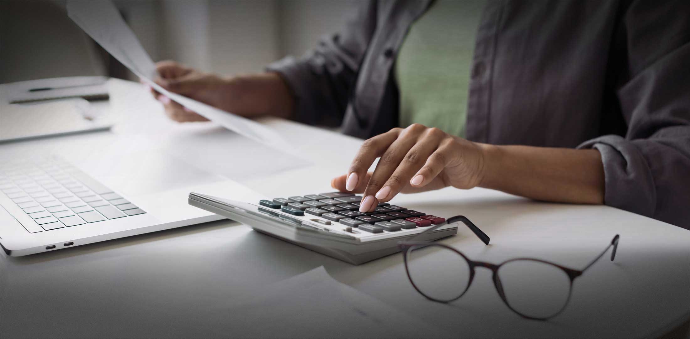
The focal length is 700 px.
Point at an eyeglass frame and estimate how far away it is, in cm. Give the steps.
Pixel: (497, 267)
Endpoints: (404, 257), (613, 259)
Size in the image = √((613 - 404)² + (259 - 257)²) = 209 px
Physical size ≈ 13.1 cm
Depth = focal length × physical size / size in the image = 700 × 13.1 / 209 = 43.9 cm
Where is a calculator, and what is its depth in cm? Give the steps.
Pixel: (331, 222)
Endpoints: (190, 204), (455, 233)
Size in the image = √((455 - 190)² + (233 - 204)²) = 267 px
Physical size ≈ 19.0 cm
Depth = focal length × physical size / size in the image = 700 × 19.0 / 267 = 49.8 cm
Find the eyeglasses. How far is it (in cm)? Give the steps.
Pixel: (508, 275)
Endpoints: (404, 261), (611, 259)
Size in the image = √((611 - 404)² + (261 - 259)²) = 207 px
Physical size ≈ 13.2 cm
Depth = focal length × physical size / size in the image = 700 × 13.2 / 207 = 44.6 cm
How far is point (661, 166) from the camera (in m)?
0.624
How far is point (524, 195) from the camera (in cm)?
63.2
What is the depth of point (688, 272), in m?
0.476
